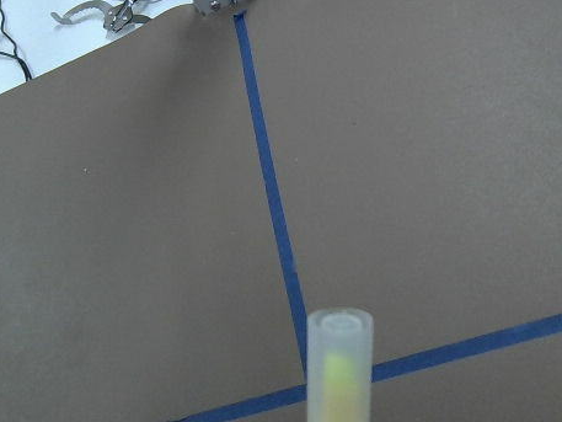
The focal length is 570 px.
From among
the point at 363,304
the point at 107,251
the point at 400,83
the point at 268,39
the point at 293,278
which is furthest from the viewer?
the point at 268,39

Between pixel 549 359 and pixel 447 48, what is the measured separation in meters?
0.243

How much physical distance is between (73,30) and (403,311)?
27.27 inches

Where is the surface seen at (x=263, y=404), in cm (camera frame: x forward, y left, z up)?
(35.6, 1.1, -12.2)

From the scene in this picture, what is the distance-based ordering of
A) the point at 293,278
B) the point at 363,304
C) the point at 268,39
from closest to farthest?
the point at 363,304 < the point at 293,278 < the point at 268,39

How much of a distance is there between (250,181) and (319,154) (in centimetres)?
5.8

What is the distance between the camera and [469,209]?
14.45 inches

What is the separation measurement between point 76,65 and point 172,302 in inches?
12.63

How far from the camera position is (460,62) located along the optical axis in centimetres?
42.5

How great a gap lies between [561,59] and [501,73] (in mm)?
40

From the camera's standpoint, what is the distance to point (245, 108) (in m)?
0.485

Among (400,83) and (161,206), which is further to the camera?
(161,206)

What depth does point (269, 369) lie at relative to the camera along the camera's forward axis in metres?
0.366

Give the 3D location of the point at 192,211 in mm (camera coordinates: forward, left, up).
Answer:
(453, 71, 0)

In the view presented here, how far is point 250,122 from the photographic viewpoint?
476 millimetres

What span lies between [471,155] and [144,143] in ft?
0.928

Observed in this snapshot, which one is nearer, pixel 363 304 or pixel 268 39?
pixel 363 304

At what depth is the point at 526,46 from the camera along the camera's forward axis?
0.410 metres

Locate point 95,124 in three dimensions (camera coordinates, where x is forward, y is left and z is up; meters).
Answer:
(0.549, 0.178, 0.083)

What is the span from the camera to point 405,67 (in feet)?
1.449

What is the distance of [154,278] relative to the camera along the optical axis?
43.6cm

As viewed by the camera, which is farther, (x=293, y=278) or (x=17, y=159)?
(x=17, y=159)

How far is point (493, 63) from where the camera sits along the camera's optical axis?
16.27 inches
